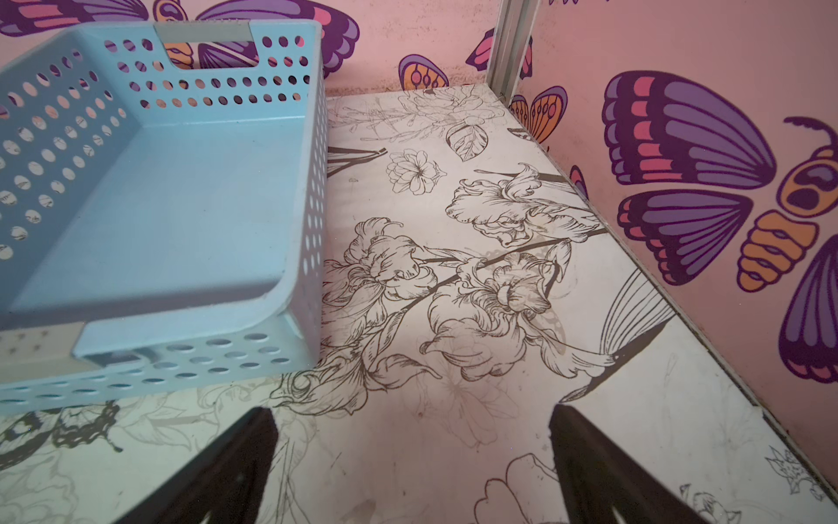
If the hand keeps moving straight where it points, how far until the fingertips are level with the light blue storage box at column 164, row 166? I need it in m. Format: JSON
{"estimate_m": 0.219}
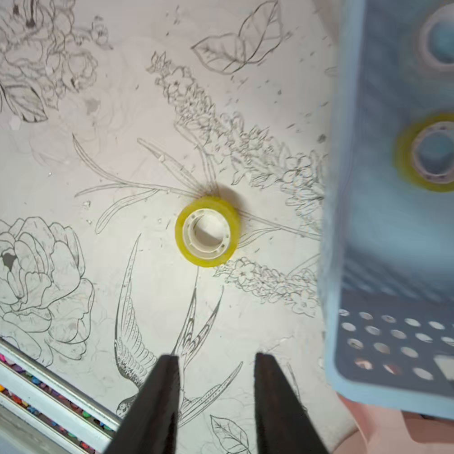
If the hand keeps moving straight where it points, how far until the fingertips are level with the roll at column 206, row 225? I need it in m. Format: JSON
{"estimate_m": 0.145}
